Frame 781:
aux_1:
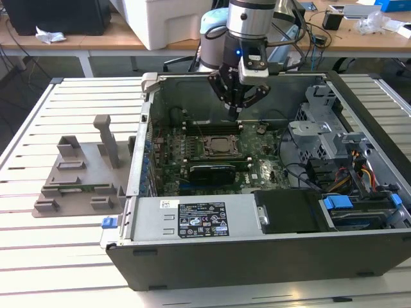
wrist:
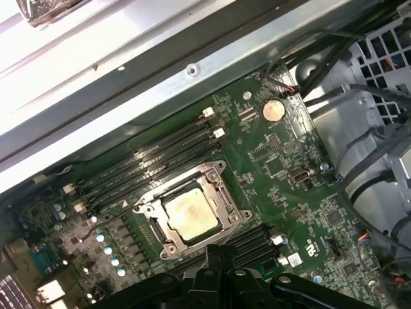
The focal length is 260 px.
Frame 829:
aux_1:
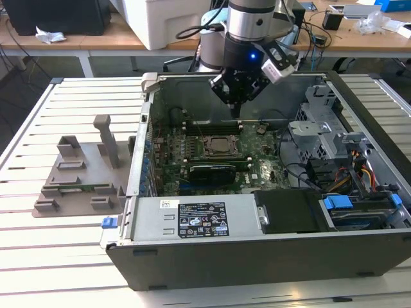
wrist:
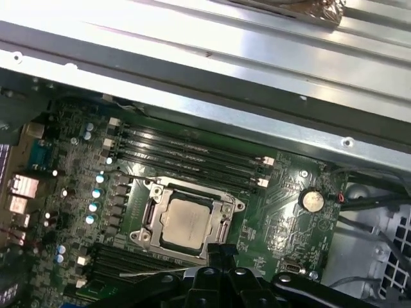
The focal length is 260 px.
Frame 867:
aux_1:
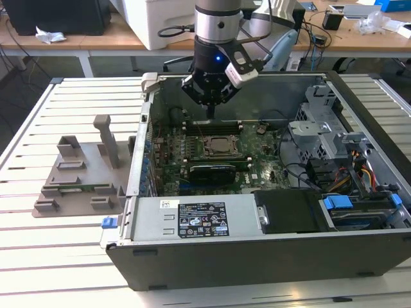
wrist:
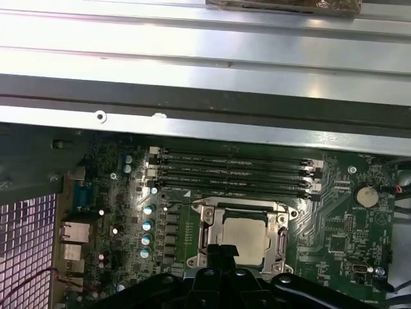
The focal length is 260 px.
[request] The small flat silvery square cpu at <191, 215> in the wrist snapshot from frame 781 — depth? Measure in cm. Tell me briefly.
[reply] 24.8 centimetres.
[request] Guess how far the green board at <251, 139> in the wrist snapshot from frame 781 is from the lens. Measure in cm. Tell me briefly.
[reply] It's about 24.6 centimetres away.
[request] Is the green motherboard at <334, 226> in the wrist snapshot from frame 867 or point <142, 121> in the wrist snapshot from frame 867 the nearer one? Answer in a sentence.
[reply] Point <142, 121> in the wrist snapshot from frame 867 is the nearer one.
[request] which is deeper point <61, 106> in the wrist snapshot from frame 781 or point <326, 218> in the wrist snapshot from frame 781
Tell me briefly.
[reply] Probably point <326, 218> in the wrist snapshot from frame 781.
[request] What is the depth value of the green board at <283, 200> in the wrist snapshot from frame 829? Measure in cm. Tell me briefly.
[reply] Somewhere near 25.2 centimetres.
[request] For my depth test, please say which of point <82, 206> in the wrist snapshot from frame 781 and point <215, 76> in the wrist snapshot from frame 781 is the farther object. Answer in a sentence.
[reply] Point <82, 206> in the wrist snapshot from frame 781 lies farther out.
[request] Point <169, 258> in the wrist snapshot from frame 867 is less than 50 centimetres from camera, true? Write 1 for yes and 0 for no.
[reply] 1
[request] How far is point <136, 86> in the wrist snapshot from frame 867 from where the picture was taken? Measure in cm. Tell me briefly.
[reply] That's 9.7 centimetres.
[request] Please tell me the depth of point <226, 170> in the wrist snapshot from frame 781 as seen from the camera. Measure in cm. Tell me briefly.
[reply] 25.0 centimetres or so.
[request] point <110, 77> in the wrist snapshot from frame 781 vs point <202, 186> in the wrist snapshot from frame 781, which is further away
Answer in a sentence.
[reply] Point <202, 186> in the wrist snapshot from frame 781 is the more distant one.
